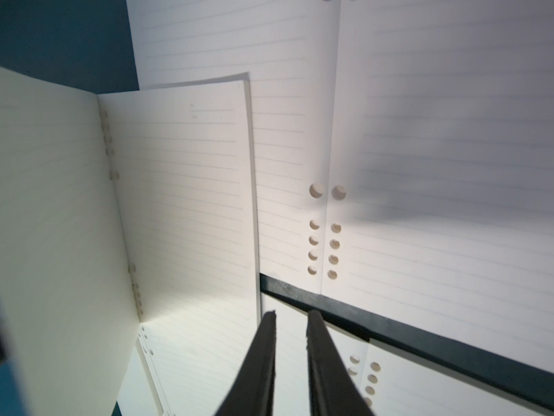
Prompt: Which object has the greater depth, the spot at (161, 359) or the spot at (307, 280)?
Response: the spot at (161, 359)

Prompt: Range to the spot at (243, 78), in cm?
Response: 13.1 centimetres

Prompt: how much further is the spot at (376, 401) than the spot at (389, 299) from the cam
Measure in cm.
Response: 2.3 centimetres

Prompt: how far away is the spot at (374, 249) from the camera in this shot
Measure in cm.
Response: 12.5 centimetres

Prompt: How much distance separates the camera from the spot at (411, 313), in cm?
Response: 12.5 centimetres

